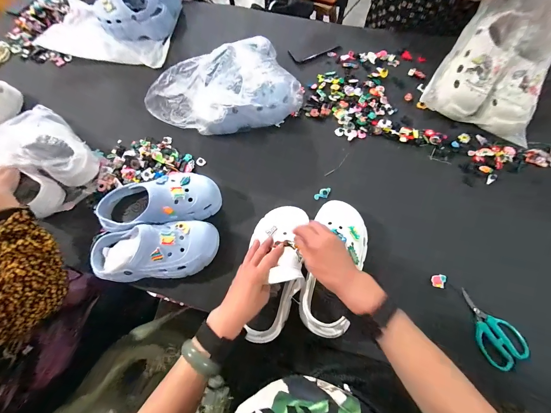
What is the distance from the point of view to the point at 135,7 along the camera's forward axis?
0.80 metres

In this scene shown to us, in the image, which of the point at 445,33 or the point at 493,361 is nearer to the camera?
the point at 493,361

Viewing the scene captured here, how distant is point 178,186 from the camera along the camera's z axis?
523 millimetres

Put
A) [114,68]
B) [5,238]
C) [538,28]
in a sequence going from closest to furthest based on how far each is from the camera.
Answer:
1. [5,238]
2. [538,28]
3. [114,68]

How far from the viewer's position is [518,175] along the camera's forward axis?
603 mm

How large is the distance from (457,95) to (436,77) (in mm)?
72

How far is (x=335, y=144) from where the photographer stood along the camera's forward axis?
65.2 cm

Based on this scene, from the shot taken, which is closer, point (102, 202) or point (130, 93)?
point (102, 202)

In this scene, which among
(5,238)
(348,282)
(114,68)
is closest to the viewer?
(348,282)

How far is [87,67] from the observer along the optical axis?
2.671 feet

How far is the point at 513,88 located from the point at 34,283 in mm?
1149

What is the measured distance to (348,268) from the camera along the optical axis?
356 millimetres

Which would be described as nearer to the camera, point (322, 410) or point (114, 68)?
point (322, 410)

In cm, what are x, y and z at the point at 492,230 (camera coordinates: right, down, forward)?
(61.4, 6.9, 68.4)

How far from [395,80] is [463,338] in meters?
0.68

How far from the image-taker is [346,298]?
0.34 meters

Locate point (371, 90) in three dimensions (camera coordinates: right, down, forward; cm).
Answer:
(28.0, -34.0, 70.8)

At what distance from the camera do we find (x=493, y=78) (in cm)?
60.8

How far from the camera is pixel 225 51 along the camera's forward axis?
0.66m

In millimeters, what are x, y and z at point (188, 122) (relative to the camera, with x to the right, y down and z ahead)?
(-238, -229, 657)

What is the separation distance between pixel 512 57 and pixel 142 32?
41.72 inches

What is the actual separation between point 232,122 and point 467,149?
624 millimetres

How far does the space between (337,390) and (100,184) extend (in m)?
0.70
